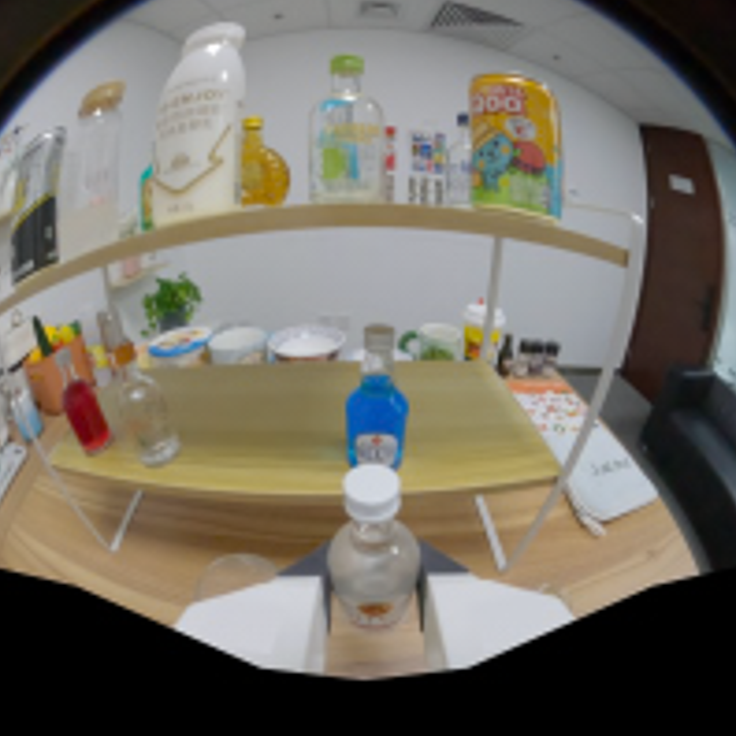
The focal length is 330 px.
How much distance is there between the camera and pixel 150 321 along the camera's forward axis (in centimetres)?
120.4

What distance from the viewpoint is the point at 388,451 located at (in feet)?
0.662

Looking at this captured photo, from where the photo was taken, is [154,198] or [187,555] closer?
[154,198]

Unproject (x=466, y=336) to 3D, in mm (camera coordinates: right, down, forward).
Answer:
(204, -67, 652)

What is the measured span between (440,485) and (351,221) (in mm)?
171

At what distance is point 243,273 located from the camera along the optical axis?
1.883 m

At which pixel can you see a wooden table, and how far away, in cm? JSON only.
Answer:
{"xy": [284, 433], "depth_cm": 25.5}

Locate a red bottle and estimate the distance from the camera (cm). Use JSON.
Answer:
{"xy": [87, 414], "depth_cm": 19.7}

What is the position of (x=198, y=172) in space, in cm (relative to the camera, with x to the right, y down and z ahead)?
(-8.2, -9.9, 12.2)

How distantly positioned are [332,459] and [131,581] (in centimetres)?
30.5

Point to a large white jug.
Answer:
(198,124)

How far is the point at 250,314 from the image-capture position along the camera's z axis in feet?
6.595

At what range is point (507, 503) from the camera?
14.60 inches

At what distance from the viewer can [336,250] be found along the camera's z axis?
73.43 inches

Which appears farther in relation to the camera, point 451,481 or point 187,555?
point 187,555

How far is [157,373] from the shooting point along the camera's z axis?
0.348 metres

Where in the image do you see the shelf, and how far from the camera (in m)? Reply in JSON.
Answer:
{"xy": [321, 221], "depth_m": 0.125}

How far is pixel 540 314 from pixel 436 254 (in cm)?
90.2

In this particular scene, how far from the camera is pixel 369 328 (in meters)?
0.185

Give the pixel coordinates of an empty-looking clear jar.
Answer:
(146, 418)

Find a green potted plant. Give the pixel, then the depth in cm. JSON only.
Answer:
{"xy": [172, 306], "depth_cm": 123.2}

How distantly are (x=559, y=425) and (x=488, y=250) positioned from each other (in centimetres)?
167.6

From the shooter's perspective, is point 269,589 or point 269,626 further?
point 269,589
